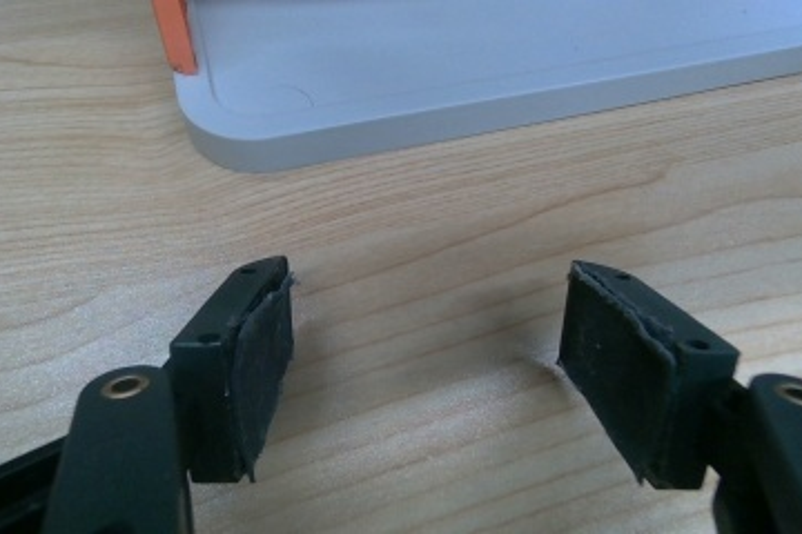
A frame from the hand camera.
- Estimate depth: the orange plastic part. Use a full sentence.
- The estimated depth of the orange plastic part from the camera is 12.9 cm.
